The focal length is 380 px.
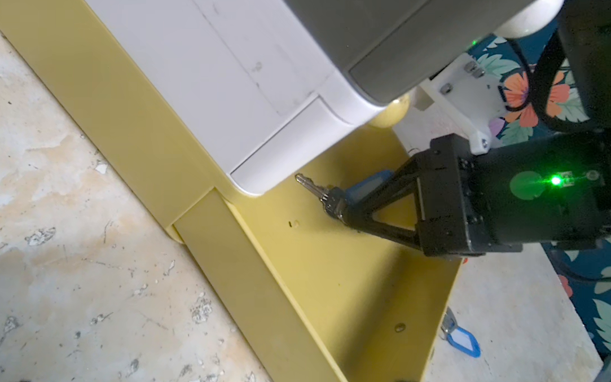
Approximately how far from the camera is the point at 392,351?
27.1 centimetres

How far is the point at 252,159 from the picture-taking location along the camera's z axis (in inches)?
6.30

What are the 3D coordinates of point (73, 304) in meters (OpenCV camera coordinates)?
(-0.117, 0.054, 0.170)

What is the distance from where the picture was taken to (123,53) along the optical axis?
15.9 centimetres

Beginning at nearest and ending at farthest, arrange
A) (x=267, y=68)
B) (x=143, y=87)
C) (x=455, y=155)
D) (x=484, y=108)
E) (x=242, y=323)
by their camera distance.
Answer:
(x=267, y=68)
(x=143, y=87)
(x=242, y=323)
(x=455, y=155)
(x=484, y=108)

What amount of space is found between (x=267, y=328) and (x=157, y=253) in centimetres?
7.5

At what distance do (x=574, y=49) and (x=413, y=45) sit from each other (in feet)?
0.371

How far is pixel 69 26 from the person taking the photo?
0.165 metres

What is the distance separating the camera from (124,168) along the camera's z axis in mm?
202

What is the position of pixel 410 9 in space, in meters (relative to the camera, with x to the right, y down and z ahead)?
(0.026, -0.045, 0.109)

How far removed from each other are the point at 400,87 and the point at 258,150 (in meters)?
0.058

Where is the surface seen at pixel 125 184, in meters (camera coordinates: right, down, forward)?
(-0.110, -0.004, 0.212)

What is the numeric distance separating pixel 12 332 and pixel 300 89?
162mm

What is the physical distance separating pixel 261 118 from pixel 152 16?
59mm

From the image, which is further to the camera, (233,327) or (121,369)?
(233,327)

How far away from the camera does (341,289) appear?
0.303 m

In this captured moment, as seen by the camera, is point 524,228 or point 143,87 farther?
point 524,228

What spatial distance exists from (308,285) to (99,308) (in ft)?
0.487

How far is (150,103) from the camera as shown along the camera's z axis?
0.167m

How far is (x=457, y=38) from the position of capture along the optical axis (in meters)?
0.113

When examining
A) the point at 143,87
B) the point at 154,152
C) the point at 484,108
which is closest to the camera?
the point at 143,87

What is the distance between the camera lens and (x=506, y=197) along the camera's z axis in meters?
0.234

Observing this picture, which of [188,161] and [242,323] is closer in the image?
[188,161]
